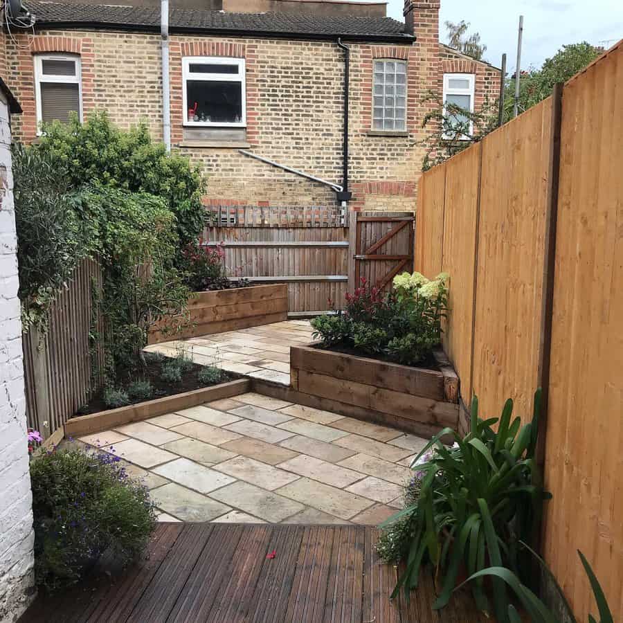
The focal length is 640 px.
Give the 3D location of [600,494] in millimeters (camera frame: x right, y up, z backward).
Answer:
(897, -568, -1977)

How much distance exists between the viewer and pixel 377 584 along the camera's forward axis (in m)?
2.86

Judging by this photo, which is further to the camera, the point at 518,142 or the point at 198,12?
the point at 198,12

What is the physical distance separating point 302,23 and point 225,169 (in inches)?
162

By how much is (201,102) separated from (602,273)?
12.8 meters

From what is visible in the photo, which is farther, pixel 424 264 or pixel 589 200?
pixel 424 264

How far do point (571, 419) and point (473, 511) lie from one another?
0.72 meters

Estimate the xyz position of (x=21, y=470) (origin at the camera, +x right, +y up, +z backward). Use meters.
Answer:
(-1.19, -0.66, -2.62)

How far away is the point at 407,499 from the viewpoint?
330 centimetres

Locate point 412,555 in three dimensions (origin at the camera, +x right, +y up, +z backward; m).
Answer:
(0.45, -1.07, -2.80)

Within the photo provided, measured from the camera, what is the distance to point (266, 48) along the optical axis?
1359 centimetres

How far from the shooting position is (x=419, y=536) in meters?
2.84

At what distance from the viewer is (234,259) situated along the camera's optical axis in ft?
33.7

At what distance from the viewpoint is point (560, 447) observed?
7.93ft

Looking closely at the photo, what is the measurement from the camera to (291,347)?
243 inches

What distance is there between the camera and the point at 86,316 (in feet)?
18.4

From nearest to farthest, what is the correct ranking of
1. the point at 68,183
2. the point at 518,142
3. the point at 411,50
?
the point at 518,142 → the point at 68,183 → the point at 411,50

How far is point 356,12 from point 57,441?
15046mm

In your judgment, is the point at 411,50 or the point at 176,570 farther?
the point at 411,50

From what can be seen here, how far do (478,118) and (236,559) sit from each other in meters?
10.4

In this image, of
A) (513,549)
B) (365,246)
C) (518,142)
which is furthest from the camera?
(365,246)

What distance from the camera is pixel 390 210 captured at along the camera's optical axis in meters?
14.3

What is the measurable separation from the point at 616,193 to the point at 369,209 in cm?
1251
